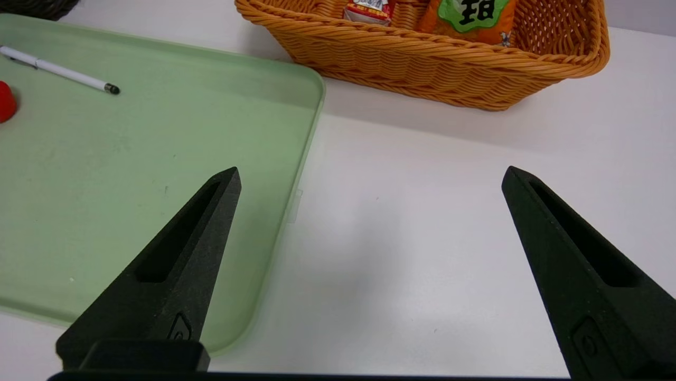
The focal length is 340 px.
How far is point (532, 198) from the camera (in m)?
0.099
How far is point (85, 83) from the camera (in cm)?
33.3
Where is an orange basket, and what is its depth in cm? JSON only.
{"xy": [422, 68], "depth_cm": 29.1}
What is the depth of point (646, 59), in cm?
37.9
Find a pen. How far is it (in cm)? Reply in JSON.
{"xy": [57, 70], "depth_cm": 33.6}
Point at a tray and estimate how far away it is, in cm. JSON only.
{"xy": [132, 186], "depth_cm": 28.7}
